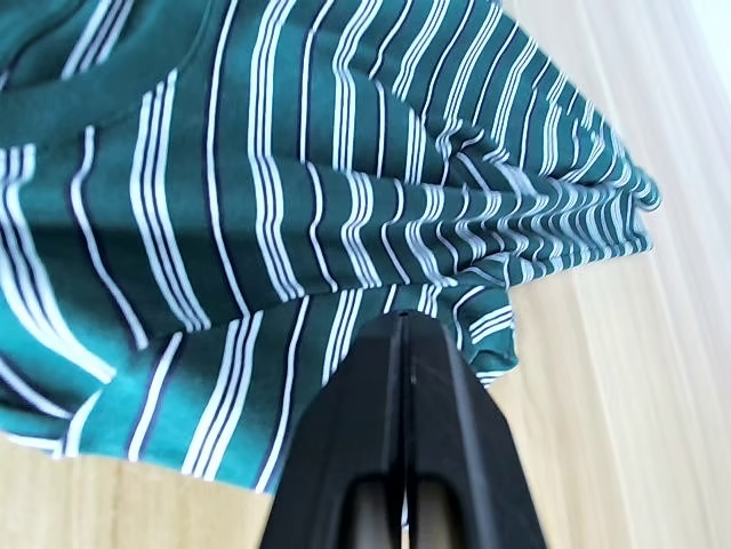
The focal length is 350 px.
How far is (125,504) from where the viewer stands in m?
0.110

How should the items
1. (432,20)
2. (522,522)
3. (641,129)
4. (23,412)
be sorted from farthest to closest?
(641,129), (432,20), (23,412), (522,522)

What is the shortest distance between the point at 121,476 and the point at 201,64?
0.505ft

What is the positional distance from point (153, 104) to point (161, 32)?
0.033m

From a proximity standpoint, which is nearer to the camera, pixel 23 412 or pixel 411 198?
pixel 23 412

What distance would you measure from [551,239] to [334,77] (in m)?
0.184

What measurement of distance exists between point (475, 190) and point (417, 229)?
54mm

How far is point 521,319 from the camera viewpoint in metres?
0.225

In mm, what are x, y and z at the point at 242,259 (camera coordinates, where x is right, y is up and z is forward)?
(-50, 14, 135)

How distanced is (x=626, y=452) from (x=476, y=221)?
0.673ft

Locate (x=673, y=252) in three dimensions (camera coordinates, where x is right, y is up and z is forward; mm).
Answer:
(332, 47, 382)

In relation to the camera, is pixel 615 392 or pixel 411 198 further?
pixel 615 392

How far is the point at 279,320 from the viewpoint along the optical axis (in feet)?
0.451

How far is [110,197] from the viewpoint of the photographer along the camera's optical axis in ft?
0.390

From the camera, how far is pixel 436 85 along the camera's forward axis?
0.722 feet

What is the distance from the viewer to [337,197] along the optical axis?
155mm

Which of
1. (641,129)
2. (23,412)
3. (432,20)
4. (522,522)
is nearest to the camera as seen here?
(522,522)

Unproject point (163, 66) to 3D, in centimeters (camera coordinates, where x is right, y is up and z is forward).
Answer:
(-8.0, 8.7, 13.3)

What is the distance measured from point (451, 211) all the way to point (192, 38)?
0.455ft

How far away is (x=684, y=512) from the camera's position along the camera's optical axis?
274 millimetres

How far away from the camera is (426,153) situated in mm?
193

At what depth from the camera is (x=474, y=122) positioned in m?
0.231

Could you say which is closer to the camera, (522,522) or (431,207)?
(522,522)
